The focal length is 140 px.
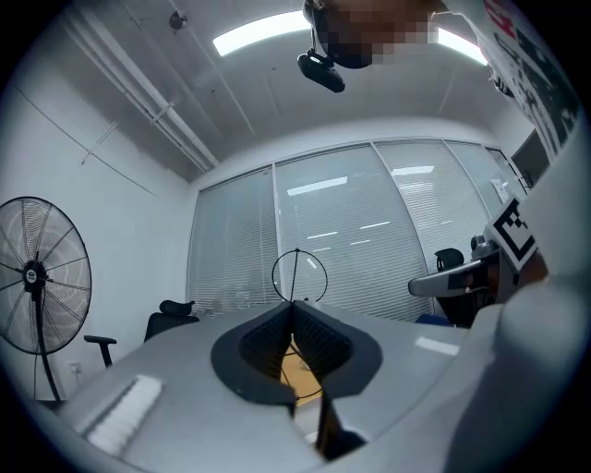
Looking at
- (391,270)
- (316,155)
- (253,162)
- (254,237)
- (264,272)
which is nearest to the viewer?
(391,270)

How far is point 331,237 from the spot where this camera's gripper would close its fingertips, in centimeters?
99.2

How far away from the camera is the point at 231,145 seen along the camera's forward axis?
181.2 centimetres

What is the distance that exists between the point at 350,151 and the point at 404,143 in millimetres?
709

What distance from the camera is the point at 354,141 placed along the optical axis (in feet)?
4.208

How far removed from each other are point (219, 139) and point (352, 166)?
2.133 metres

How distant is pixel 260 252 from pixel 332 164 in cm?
108.8

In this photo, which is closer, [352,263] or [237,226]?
[352,263]

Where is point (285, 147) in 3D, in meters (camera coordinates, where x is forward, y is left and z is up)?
(1.497, 0.084, 1.052)

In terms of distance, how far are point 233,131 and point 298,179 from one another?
1.771 metres

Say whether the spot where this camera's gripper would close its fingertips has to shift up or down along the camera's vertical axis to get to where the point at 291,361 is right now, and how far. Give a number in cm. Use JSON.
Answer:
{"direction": "down", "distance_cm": 55.0}

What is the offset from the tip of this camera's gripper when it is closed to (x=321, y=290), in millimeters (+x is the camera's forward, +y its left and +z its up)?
(844, -200, -343)

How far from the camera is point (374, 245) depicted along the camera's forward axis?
95.9cm

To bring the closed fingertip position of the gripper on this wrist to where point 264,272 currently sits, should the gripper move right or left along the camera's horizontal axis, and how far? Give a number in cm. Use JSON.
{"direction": "left", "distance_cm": 23.8}

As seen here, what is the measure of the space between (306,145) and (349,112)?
0.950 m

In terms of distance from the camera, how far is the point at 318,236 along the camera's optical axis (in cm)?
108.3

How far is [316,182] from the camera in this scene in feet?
4.090

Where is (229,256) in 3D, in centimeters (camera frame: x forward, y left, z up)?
(122.6, 59.0, -19.4)

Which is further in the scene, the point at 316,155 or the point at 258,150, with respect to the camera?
the point at 258,150

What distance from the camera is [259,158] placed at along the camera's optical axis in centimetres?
154.0

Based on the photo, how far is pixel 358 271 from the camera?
3.060ft

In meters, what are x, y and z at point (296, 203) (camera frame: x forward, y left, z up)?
(1.223, -0.036, 0.285)

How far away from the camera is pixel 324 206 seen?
1152mm

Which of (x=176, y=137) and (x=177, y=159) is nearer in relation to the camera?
(x=176, y=137)

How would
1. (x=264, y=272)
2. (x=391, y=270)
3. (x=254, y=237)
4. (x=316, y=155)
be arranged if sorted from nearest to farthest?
(x=391, y=270), (x=264, y=272), (x=254, y=237), (x=316, y=155)

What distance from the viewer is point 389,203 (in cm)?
102.2

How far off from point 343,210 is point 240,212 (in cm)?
98.1
